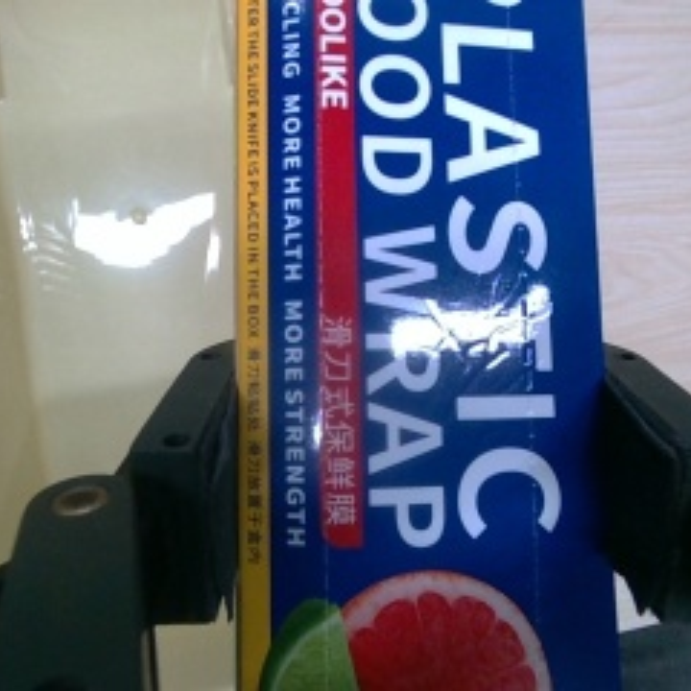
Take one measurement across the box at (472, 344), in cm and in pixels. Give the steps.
True size ≈ 5.2 cm
Endpoints: (240, 347), (600, 343)
Apparent size = √((600 - 240)² + (347 - 343)²) = 360 px
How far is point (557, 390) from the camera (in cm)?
8.9
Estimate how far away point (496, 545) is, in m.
0.085
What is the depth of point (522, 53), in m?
0.095
